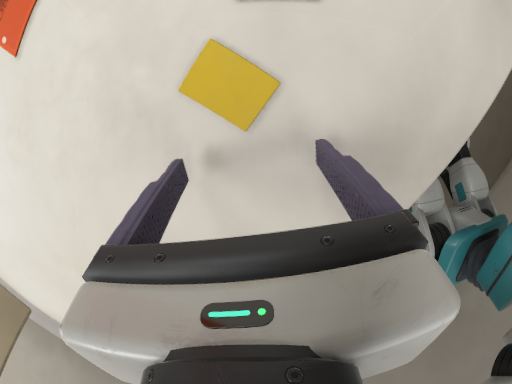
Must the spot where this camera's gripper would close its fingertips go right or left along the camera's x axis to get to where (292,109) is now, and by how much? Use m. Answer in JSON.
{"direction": "right", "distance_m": 0.041}

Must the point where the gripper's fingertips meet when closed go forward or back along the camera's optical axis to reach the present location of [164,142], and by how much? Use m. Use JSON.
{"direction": "forward", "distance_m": 0.020}

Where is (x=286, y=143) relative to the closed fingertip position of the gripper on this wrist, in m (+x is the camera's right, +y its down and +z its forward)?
(0.037, -0.021, 0.025)

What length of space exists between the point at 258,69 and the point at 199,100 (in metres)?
0.06

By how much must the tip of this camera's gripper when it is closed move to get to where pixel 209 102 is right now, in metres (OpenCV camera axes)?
(-0.039, -0.057, -0.001)

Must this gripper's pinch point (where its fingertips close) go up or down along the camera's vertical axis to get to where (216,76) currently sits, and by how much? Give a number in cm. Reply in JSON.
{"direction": "up", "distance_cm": 7.9}

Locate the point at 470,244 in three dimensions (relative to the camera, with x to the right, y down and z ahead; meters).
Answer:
(0.565, 0.138, 0.405)

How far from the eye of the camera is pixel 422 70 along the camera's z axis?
0.609 feet

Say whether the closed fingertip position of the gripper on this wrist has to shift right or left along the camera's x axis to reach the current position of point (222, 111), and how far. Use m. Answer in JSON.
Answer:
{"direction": "left", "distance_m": 0.027}

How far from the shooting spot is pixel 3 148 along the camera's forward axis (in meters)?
0.21

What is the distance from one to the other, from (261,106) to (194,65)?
2.98 inches

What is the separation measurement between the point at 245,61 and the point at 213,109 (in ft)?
0.18

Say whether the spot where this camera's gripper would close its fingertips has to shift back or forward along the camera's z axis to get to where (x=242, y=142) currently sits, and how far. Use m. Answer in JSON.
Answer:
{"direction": "forward", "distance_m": 0.023}

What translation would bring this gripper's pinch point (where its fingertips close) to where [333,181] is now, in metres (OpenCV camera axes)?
(0.061, 0.021, -0.048)

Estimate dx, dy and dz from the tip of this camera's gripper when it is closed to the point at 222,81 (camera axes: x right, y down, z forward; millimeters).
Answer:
(-26, -74, -11)

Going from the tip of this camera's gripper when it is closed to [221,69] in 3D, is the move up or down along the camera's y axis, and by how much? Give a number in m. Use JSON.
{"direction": "up", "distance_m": 0.084}

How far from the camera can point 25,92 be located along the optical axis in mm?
174

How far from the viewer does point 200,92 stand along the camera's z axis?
0.655 ft

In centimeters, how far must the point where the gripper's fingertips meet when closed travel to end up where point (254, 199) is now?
6.8

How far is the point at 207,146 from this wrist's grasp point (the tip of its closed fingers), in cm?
5.4
